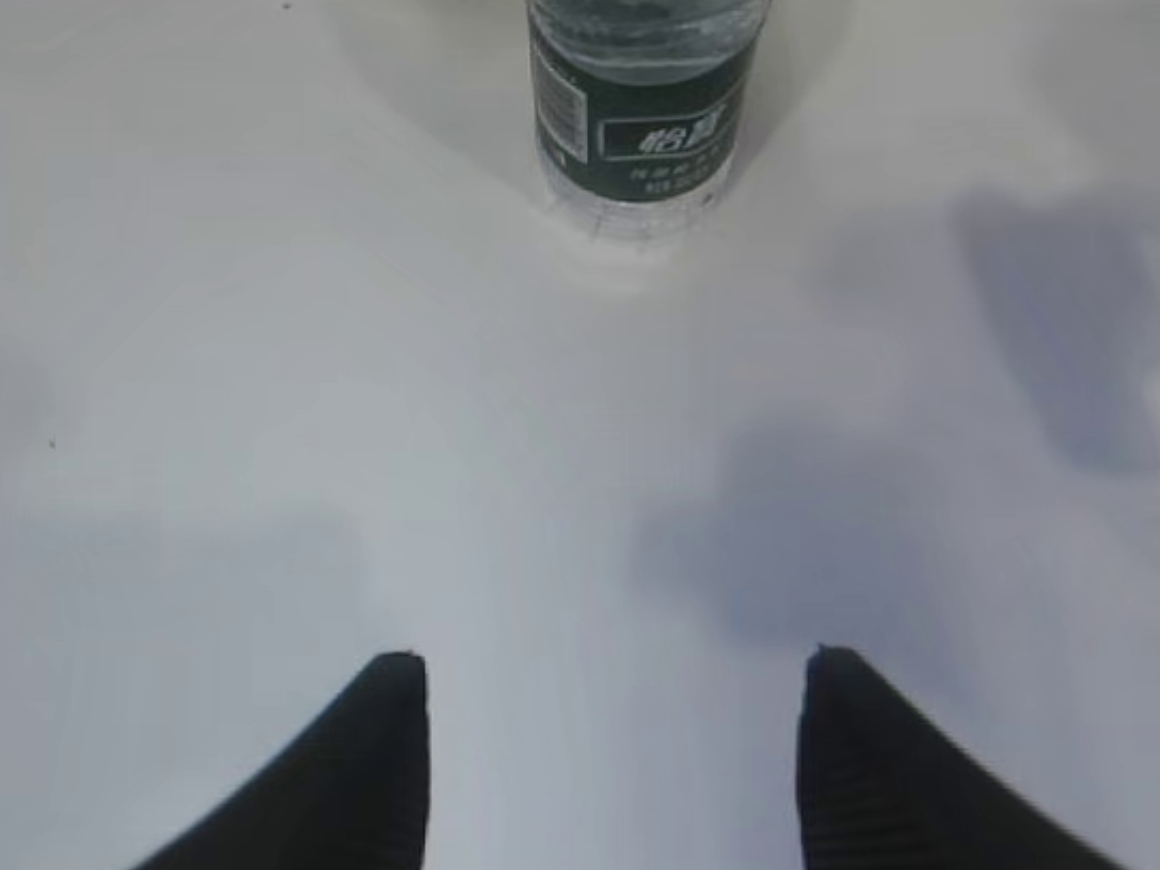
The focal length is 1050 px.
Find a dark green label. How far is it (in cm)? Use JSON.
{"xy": [639, 144], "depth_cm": 27.4}
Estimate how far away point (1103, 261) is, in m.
0.328
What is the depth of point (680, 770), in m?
0.281
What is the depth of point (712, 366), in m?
0.317
